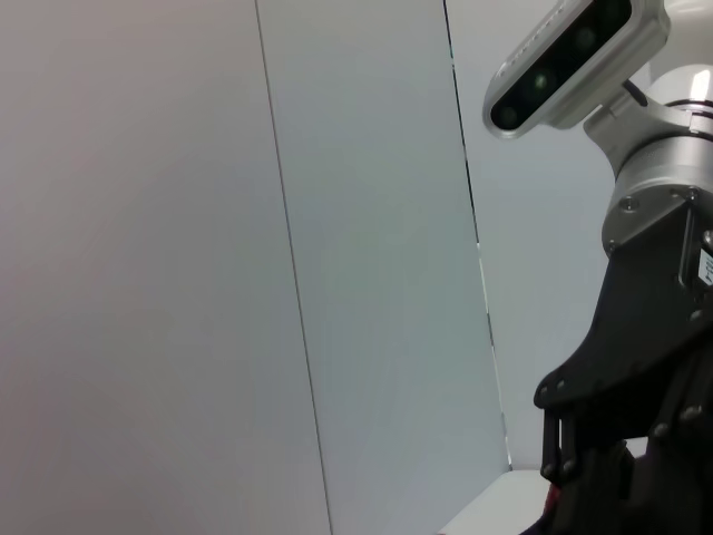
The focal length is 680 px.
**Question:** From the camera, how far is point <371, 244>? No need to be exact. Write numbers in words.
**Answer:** seventy-four centimetres

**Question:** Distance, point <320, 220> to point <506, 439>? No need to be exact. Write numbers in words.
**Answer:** forty-seven centimetres

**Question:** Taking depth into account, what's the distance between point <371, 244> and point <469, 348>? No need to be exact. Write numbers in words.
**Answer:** twenty-four centimetres

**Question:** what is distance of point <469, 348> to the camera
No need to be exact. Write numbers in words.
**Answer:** ninety centimetres

